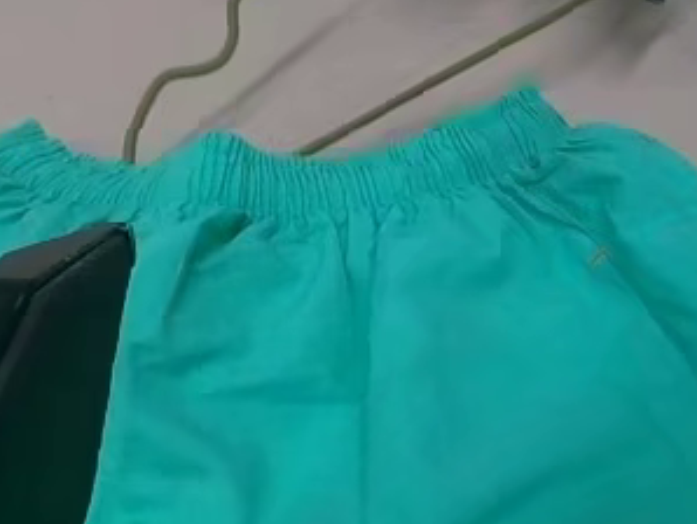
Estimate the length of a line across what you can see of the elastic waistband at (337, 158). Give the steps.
Real span ≈ 19.7 cm
Edge pixels: (19, 181), (560, 143)
Span in pixels = √((560 - 19)² + (181 - 143)²) = 542 px
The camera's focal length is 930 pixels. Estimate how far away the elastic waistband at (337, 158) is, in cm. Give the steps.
Distance from the camera = focal length · real span / span in pixels = 930 · 19.7 / 542 = 33.8 cm
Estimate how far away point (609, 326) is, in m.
0.28
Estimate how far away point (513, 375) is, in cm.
27.3
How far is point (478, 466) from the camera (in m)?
0.25
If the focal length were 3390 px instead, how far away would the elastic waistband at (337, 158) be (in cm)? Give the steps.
Distance from the camera = focal length · real span / span in pixels = 3390 · 19.7 / 542 = 123.2 cm
